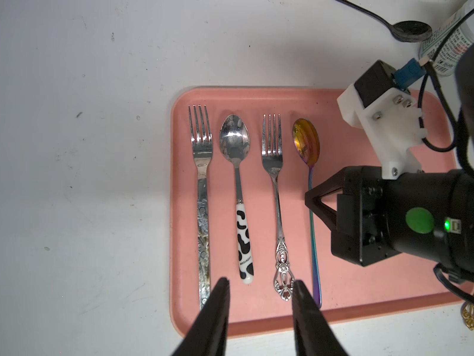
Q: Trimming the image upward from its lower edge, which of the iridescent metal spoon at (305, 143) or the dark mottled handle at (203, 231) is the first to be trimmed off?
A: the dark mottled handle
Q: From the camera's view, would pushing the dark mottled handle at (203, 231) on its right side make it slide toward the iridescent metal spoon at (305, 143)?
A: no
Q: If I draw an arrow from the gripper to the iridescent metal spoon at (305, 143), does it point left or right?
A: right
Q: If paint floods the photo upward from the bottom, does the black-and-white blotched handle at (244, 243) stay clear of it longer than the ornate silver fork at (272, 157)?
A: no
